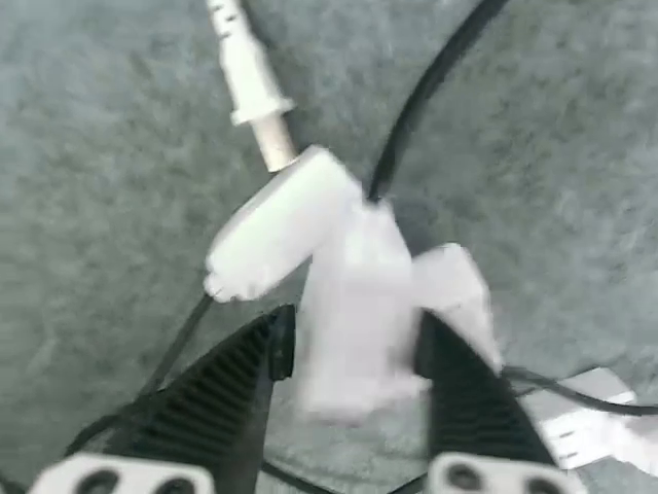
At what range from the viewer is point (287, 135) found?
0.498 ft

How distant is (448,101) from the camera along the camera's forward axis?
0.156 metres

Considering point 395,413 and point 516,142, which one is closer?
point 516,142

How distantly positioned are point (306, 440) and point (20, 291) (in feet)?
0.396

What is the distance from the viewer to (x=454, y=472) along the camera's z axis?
0.244ft

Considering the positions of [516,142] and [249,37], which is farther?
[516,142]

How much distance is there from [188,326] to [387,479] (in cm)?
11.3

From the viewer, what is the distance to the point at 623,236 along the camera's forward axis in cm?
18.4

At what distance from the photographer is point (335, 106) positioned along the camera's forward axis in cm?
15.1

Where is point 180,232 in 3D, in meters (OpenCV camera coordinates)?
(-0.054, -0.005, 0.158)

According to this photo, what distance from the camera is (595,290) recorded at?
0.625 feet

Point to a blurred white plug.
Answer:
(355, 310)

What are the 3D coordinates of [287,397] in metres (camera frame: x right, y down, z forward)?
(-0.021, 0.060, 0.186)

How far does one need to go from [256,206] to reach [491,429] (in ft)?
0.279

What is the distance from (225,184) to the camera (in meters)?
0.155

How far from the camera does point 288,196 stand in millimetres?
134

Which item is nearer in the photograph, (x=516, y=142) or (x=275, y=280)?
(x=275, y=280)

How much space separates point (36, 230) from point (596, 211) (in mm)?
199
